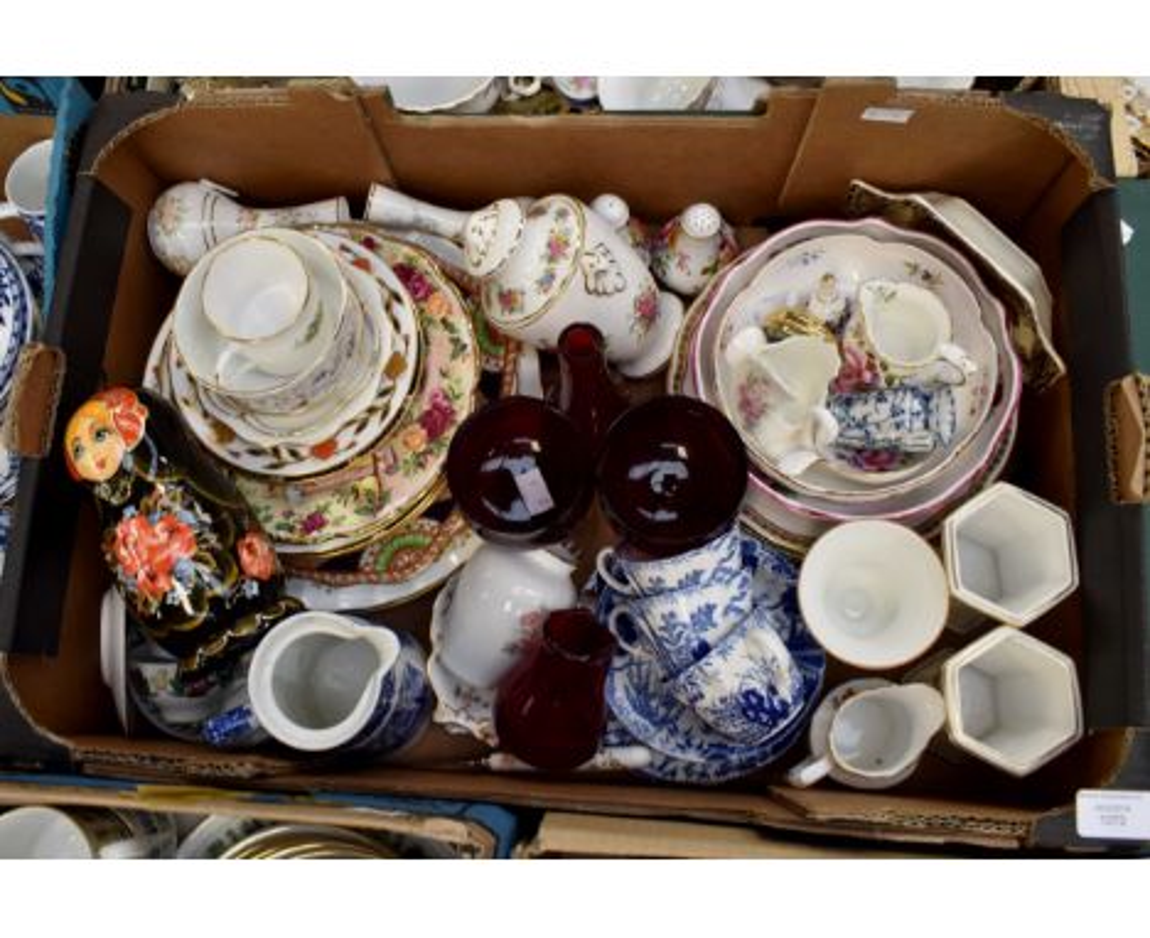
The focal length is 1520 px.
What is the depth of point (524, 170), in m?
0.946
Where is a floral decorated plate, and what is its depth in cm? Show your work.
Position in the image: (878, 499)
Edge pixels: (706, 290), (984, 475)
Size in pixels = √((984 − 706)² + (475 − 290)²) = 334 px
Physical size ≈ 19.1 cm
Distance = focal length × physical size ÷ size in pixels = 1520 × 19.1 ÷ 334 = 86.9 cm
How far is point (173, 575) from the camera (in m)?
0.810
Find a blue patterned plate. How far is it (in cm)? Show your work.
Position in the image: (681, 720)
Edge pixels: (642, 769), (797, 573)
Size in pixels = √((797 − 642)² + (769 − 573)²) = 250 px
Physical size ≈ 14.5 cm
Distance = focal length × physical size ÷ size in pixels = 1520 × 14.5 ÷ 250 = 88.2 cm
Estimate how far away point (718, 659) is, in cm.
80.8
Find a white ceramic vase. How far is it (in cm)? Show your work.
Position in the image: (219, 219)
Edge pixels: (148, 229), (347, 205)
Size in pixels = √((347 − 148)² + (229 − 205)²) = 200 px
Physical size ≈ 12.5 cm
Distance = focal length × physical size ÷ size in pixels = 1520 × 12.5 ÷ 200 = 95.0 cm
